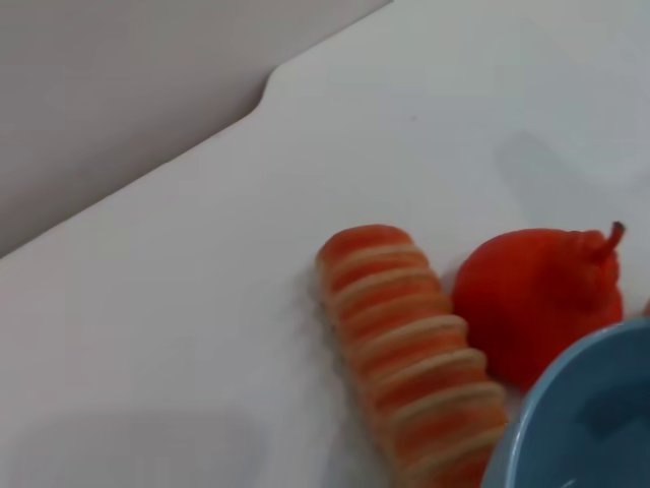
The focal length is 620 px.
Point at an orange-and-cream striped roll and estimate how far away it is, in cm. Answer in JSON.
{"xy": [430, 401], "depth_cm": 26.1}
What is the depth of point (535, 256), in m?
0.297
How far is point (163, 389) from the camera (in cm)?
29.2
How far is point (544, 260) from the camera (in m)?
0.292
